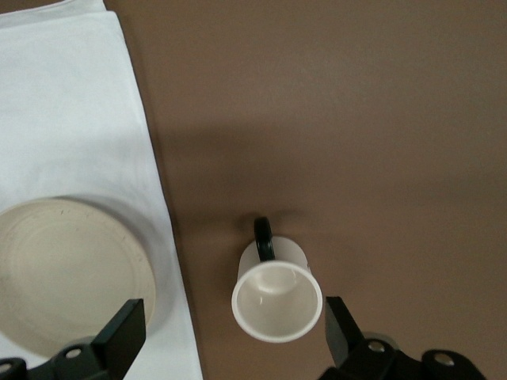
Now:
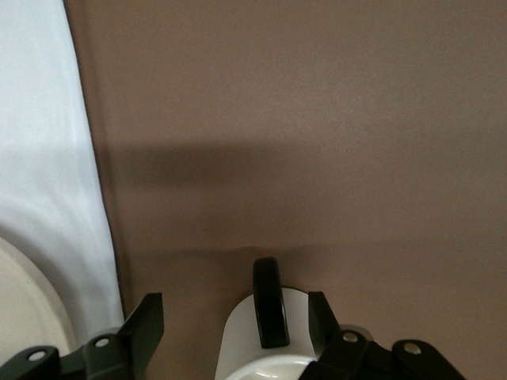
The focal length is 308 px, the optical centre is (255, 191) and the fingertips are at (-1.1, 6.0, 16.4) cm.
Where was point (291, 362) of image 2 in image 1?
[277, 265]
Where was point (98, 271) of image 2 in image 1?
[160, 226]
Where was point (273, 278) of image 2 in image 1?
[268, 226]
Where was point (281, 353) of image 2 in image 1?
[271, 261]
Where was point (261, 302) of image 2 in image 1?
[260, 237]
